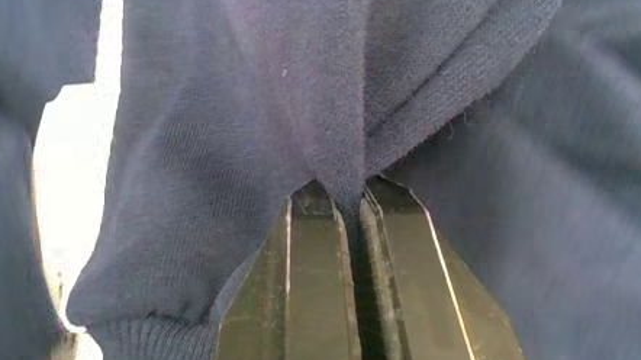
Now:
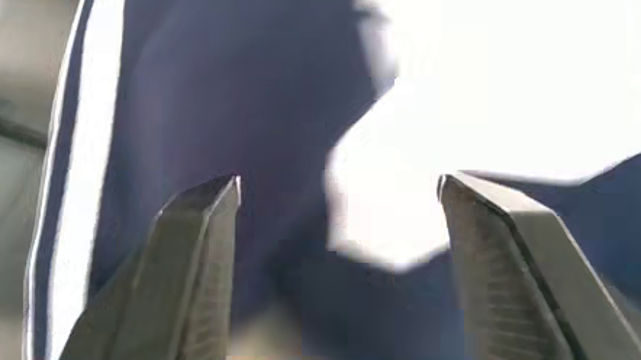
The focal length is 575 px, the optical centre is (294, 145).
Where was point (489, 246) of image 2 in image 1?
on the gripper
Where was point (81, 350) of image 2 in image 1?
on the gripper
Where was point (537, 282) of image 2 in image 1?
on the gripper
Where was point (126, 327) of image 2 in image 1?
on the gripper
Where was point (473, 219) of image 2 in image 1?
on the gripper
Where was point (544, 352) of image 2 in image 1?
on the gripper
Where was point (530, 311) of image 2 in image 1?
on the gripper
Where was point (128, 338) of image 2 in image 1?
on the gripper
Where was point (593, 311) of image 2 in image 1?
on the gripper
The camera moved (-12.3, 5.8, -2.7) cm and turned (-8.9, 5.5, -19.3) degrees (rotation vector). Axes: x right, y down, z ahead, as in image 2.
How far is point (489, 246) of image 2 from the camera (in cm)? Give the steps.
Same point in image 1: it moves with the camera, so can't triangulate
Depth by eye: about 8.3 cm
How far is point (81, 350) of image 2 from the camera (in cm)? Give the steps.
Same point in image 1: it moves with the camera, so can't triangulate
Depth by eye: about 6.4 cm
